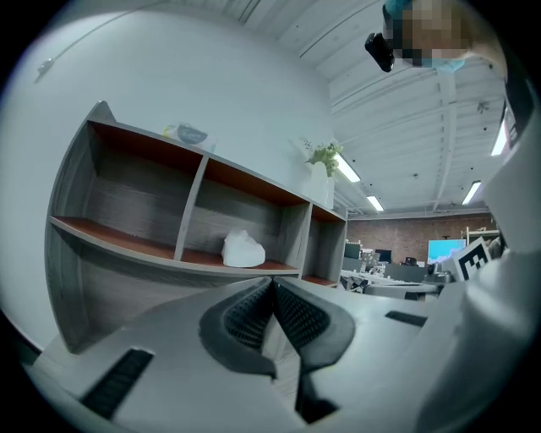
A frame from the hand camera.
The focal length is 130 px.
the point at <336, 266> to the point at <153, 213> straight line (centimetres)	66
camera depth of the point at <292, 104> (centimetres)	57
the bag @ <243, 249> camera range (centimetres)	27
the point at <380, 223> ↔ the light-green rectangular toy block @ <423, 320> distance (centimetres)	no light-green rectangular toy block in this image
